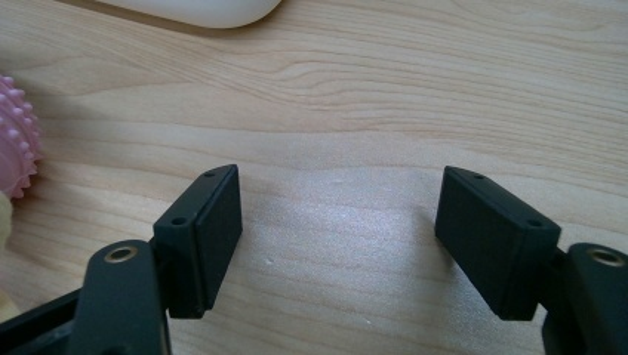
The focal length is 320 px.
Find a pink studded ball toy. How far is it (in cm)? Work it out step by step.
Position in the image: (19, 145)
Endpoints: (20, 90), (20, 197)
Size in the image = 197 − 90 = 107 px
True size ≈ 3.4 cm
Distance = focal length × true size / size in the image = 320 × 3.4 / 107 = 10.2 cm
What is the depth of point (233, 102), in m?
0.130
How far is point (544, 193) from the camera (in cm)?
11.2
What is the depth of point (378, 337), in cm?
8.9
